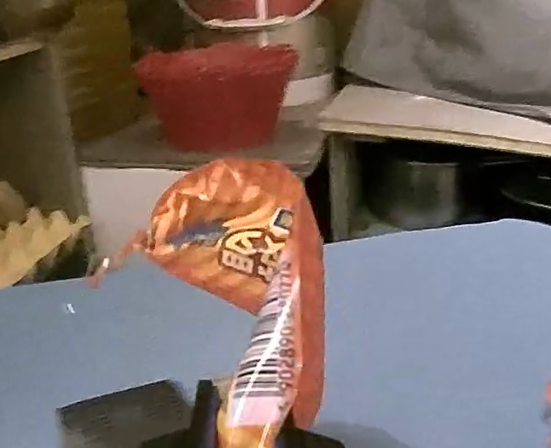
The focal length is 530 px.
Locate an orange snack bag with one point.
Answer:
[255, 293]

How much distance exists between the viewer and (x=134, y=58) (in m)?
0.957

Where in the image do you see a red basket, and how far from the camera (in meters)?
[211, 96], 0.662 meters

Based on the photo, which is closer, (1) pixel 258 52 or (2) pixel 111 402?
(2) pixel 111 402

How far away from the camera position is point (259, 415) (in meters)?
0.104

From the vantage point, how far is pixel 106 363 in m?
0.372

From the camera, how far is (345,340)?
388mm

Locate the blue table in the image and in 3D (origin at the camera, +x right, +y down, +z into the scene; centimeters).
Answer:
(451, 311), at (14.5, 7.0, 41.2)

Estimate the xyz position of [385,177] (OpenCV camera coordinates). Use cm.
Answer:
(17.5, -7.4, 82.6)

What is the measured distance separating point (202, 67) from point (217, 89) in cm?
3.4

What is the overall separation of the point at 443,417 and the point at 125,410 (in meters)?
0.199

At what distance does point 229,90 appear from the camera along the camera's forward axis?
65.9 centimetres

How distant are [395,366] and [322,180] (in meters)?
0.453

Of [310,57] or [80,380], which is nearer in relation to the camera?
[80,380]

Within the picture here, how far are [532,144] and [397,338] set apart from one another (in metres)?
0.386

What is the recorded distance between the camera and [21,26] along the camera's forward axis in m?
0.603

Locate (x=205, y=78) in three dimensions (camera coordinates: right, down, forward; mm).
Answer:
(-87, -184, 643)

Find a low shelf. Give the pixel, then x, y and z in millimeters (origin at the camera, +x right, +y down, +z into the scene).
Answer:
(535, 131), at (361, -131, 661)

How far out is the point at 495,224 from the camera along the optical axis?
53.5 centimetres

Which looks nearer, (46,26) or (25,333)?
(25,333)

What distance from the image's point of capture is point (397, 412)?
12.70 inches
